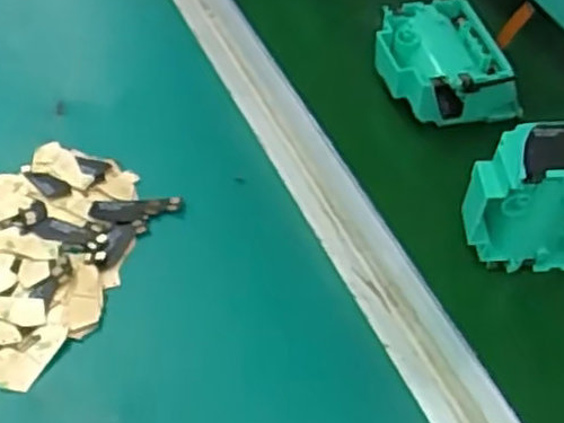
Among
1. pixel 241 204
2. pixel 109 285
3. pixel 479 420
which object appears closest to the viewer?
pixel 479 420

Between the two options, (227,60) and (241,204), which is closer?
(241,204)

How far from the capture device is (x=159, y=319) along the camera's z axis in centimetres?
37.8

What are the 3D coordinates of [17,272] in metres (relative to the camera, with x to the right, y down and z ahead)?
(-0.126, 0.029, 0.379)

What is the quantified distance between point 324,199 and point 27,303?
162mm

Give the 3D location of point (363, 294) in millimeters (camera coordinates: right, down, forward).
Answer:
(40, 41, 389)

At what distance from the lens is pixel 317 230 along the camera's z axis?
0.415m

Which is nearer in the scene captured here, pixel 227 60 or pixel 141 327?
pixel 141 327

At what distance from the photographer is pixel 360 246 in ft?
1.346

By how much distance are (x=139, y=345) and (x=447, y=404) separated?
5.62 inches

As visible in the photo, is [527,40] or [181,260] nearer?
[181,260]

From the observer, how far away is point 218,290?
39.0 centimetres

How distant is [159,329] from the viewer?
37.5 cm

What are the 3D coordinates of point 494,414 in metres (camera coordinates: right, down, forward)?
(0.094, 0.090, 0.350)

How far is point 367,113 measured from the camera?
0.498m

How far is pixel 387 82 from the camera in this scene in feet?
1.534

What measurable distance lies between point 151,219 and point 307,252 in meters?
0.083

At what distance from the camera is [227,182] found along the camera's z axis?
0.439 metres

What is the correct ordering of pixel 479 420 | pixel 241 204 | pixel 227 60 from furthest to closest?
pixel 227 60 > pixel 241 204 > pixel 479 420

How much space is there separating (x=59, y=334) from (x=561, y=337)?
0.803 ft

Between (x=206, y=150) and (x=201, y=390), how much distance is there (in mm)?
154

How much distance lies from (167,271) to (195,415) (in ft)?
0.265

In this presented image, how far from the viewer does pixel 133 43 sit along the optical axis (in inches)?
20.18
